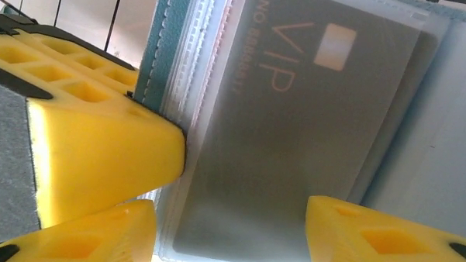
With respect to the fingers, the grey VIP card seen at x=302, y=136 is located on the right.
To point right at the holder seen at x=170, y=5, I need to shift 1.6 cm to the left and 5.9 cm up.
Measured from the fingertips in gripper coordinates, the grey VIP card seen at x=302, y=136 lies 2.1 cm to the right, 2.3 cm up and 0.7 cm forward.
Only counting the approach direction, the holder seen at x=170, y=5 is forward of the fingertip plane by 1.6 cm.
